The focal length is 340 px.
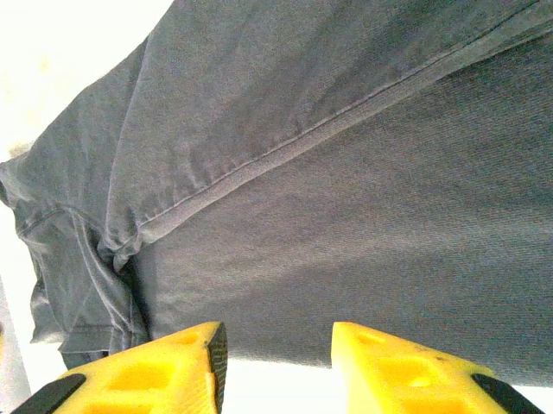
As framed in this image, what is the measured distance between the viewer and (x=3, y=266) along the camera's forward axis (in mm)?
548

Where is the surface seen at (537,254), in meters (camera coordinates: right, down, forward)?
(0.094, 0.016, 0.121)

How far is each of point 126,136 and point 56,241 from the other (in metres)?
0.184

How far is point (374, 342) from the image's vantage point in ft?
0.252

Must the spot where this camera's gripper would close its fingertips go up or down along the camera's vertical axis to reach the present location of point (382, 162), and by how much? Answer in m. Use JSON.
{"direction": "up", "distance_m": 0.056}

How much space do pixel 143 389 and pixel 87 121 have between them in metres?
0.265

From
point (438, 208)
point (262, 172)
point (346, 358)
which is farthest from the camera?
point (262, 172)

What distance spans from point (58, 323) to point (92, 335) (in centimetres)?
8.4

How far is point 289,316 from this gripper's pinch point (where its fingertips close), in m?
0.107

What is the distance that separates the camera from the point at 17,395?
0.603 meters

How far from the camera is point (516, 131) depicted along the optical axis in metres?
0.118

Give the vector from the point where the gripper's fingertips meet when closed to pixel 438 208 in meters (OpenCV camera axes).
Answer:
(0.065, -0.036, 0.045)

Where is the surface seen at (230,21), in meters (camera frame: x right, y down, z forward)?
(-0.025, -0.104, 0.184)

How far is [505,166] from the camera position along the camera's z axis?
0.399ft

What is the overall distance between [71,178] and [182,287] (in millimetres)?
141

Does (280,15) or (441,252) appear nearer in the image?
(441,252)

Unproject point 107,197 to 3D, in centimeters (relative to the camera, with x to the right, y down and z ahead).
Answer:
(-13.2, -1.1, 26.3)

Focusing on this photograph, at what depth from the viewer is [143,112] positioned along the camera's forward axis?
0.749ft

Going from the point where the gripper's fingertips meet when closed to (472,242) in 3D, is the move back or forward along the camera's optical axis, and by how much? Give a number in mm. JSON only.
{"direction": "forward", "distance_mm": 39}

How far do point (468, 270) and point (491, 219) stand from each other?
0.022 metres

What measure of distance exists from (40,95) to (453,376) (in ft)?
1.387

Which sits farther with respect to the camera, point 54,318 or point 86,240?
point 54,318

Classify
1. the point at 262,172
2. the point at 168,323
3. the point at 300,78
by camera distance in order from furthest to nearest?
1. the point at 168,323
2. the point at 262,172
3. the point at 300,78

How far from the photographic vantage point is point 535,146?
0.116 meters

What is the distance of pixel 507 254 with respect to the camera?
12.6 centimetres

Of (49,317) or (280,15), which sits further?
(49,317)

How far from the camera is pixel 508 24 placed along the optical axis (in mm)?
114
